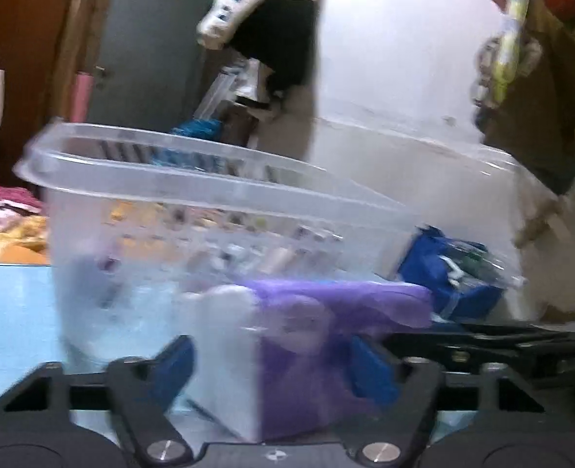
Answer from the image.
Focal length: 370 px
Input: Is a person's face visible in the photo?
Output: No, there is no face visible in the photo.
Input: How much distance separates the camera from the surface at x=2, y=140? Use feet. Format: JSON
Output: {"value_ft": 5.4}
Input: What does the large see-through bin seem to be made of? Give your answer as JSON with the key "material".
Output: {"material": "plastic"}
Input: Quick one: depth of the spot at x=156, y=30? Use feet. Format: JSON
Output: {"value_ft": 7.2}
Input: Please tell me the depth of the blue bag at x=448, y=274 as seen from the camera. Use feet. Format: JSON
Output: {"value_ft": 2.4}
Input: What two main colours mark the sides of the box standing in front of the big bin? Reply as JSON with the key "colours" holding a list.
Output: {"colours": ["purple", "white"]}
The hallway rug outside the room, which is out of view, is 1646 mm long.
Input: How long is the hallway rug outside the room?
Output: The hallway rug is 1646 mm long.
